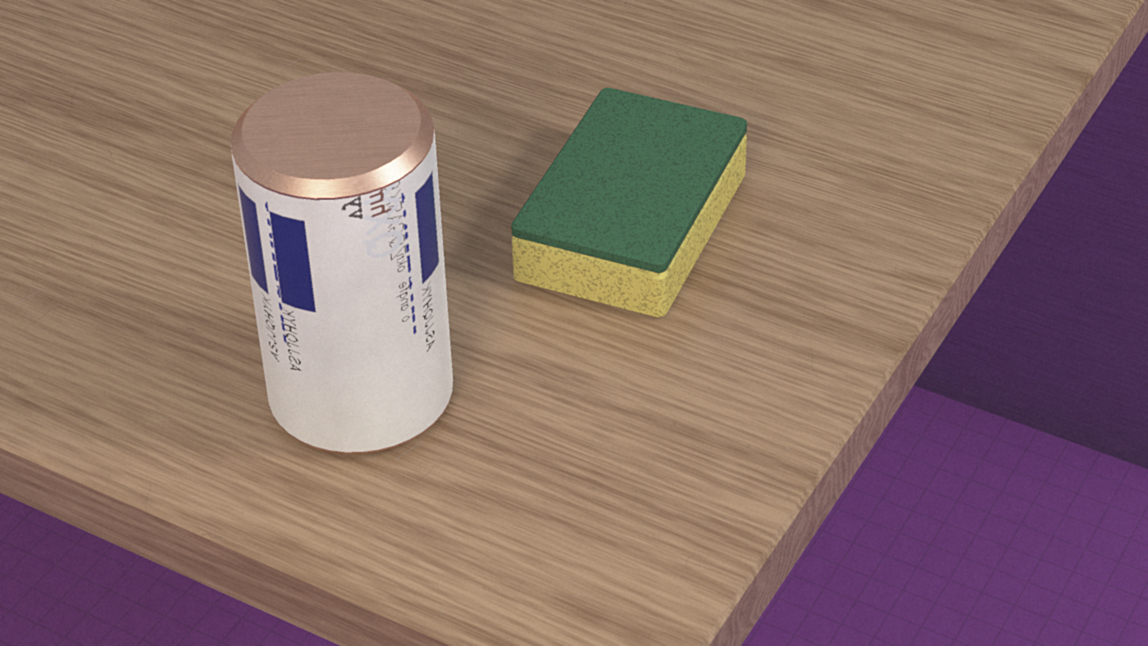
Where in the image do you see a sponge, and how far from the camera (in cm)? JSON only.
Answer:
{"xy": [630, 202], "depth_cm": 85.3}

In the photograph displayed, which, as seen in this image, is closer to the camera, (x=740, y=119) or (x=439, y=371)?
(x=439, y=371)

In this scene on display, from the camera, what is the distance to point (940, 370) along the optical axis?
1.672 metres

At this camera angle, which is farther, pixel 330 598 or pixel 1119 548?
pixel 1119 548

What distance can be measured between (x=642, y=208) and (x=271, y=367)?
157mm

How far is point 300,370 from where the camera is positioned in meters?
0.770

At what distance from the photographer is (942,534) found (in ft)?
5.194

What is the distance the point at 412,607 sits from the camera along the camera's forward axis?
743 mm

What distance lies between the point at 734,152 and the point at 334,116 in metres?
0.199

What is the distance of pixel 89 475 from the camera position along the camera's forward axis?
791 mm

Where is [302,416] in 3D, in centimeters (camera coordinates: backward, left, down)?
(-78.6, 9.4, 3.2)

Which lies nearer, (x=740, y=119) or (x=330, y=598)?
(x=330, y=598)

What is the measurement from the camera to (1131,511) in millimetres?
1596

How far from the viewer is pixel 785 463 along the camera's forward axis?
0.789 meters

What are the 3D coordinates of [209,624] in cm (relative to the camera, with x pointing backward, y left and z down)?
(-153.4, 24.6, 20.3)

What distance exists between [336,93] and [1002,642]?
0.890 metres

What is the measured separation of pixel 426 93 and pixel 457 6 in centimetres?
6.5

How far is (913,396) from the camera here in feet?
5.533
